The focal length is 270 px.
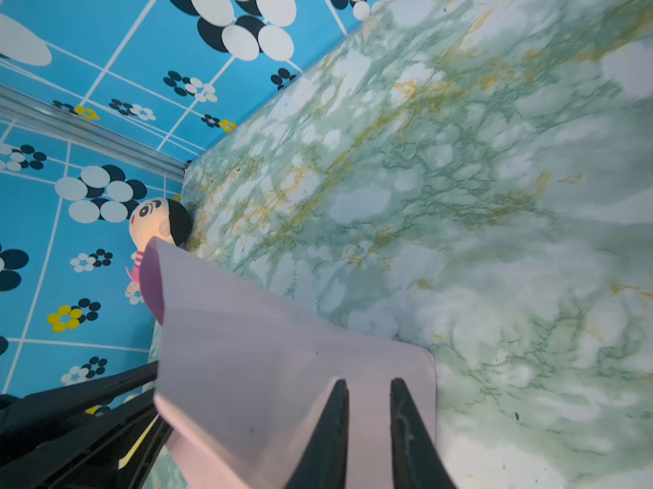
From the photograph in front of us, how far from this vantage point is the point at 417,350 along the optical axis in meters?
0.207

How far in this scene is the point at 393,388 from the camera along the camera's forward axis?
0.087 meters

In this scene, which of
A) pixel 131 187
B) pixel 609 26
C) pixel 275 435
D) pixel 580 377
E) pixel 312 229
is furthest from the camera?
pixel 131 187

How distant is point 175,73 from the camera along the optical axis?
20.67 inches

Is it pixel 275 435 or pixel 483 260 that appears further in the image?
pixel 483 260

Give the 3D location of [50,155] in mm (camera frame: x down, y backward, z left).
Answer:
(-175, -649, 566)

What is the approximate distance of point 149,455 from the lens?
0.178m

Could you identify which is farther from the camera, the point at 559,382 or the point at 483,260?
the point at 483,260

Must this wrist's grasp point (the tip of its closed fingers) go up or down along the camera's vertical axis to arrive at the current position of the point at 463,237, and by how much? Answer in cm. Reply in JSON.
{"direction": "up", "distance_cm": 5.4}

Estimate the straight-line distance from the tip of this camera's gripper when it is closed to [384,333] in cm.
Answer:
15.7

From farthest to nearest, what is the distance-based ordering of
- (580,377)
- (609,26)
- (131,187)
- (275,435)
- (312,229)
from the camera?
1. (131,187)
2. (312,229)
3. (609,26)
4. (580,377)
5. (275,435)

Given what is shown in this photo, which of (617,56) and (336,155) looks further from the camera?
(336,155)

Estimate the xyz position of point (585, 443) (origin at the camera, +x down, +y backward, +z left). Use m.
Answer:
(0.108, -0.140, -0.148)

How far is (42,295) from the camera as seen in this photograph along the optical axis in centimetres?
60.9

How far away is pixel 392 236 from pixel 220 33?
42.1 centimetres

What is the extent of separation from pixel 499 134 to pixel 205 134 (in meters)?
0.629

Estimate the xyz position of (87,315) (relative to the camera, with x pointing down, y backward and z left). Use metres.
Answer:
(0.137, -0.641, 0.487)

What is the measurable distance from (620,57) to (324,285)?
0.984ft

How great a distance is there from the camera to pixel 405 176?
0.266 m

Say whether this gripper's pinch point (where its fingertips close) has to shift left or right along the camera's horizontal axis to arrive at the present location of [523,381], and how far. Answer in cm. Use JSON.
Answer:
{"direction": "right", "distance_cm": 11.7}

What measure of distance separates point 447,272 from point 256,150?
397mm

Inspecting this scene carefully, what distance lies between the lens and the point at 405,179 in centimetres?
26.4

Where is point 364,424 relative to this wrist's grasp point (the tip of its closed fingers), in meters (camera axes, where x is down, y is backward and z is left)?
(0.039, -0.048, -0.007)

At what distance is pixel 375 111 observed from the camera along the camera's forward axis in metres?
0.315

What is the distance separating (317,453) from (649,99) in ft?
0.854

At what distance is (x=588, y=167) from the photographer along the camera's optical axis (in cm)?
16.3

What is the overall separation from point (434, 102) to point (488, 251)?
0.503 ft
